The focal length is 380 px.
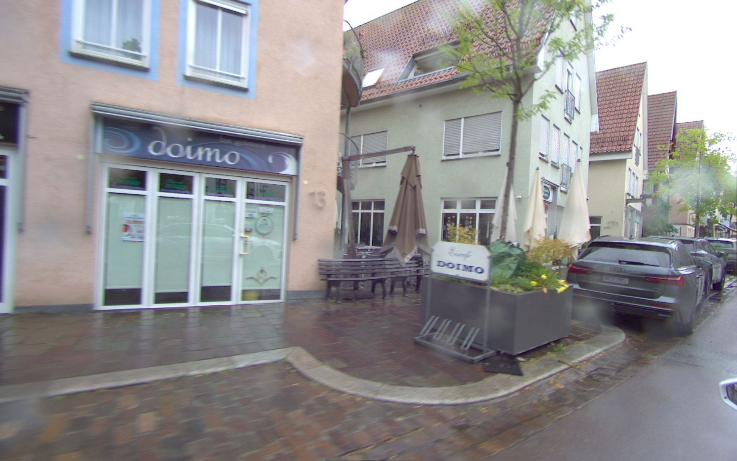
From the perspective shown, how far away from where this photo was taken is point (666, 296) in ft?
18.7

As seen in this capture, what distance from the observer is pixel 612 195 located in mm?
21071

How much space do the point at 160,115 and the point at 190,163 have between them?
83 centimetres

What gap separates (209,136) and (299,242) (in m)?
2.34

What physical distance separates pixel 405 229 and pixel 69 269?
596 cm

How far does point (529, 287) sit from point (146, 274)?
19.2ft

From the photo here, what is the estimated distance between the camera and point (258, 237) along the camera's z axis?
23.1 feet

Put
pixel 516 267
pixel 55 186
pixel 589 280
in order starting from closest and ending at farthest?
pixel 516 267
pixel 55 186
pixel 589 280

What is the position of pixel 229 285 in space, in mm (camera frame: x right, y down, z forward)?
(-2520, 896, 6732)

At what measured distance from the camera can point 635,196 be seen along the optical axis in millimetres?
25631

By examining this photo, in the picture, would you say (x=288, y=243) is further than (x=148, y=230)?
Yes

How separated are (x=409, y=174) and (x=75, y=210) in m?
6.10

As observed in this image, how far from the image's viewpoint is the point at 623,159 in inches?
828

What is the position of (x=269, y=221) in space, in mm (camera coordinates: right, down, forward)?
(-1910, -217, 7104)

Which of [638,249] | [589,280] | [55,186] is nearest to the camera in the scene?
[55,186]

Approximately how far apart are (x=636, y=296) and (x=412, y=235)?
14.0 feet

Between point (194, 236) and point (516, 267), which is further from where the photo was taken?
point (194, 236)

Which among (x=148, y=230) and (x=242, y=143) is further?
(x=242, y=143)

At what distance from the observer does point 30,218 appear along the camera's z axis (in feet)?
17.6

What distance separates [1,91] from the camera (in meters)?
5.02

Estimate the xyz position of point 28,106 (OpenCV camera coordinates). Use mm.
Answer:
(-4822, -1712, 5321)

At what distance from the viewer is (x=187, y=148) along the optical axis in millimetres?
6212

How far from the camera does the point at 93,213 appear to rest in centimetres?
577
